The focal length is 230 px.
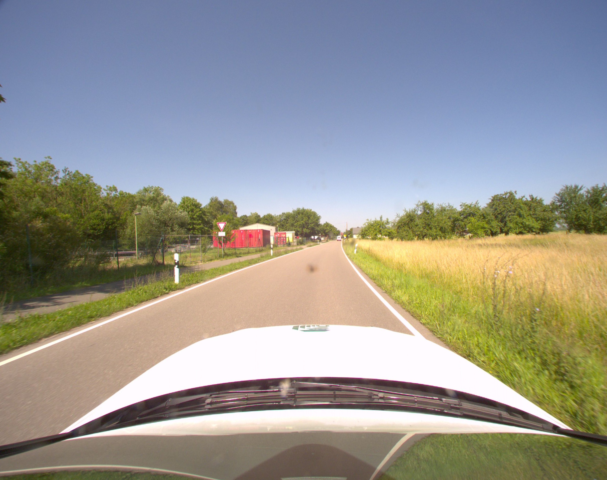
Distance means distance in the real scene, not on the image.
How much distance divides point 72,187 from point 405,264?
63.0 meters

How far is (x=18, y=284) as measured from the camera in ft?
21.8

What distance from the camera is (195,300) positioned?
5.77 m

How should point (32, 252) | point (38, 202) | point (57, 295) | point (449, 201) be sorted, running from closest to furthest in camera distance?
point (57, 295) → point (32, 252) → point (38, 202) → point (449, 201)

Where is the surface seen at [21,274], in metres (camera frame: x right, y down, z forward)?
(-8.79, 1.09, 6.99)

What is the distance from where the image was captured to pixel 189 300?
226 inches

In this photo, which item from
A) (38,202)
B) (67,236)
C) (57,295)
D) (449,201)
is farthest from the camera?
(449,201)

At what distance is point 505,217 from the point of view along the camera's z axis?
42048 mm

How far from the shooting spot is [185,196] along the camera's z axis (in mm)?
70350

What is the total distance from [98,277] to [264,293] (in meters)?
7.55

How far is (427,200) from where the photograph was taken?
135 ft

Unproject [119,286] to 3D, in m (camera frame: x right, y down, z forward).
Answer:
(-6.39, 1.59, 7.70)

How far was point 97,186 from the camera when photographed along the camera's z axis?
4637 centimetres

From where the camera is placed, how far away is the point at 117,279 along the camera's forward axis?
29.4 feet

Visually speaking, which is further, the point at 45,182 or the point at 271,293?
the point at 45,182

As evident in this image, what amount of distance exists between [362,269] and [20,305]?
10687 millimetres

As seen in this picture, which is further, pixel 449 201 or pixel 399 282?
pixel 449 201

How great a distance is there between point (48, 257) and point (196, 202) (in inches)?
2665

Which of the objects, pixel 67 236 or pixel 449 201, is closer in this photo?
pixel 67 236

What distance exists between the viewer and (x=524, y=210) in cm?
3722

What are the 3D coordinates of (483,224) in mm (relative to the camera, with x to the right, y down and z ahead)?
(29715, -2305, 38458)

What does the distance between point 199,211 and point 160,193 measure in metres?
10.8

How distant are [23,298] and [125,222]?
5759cm
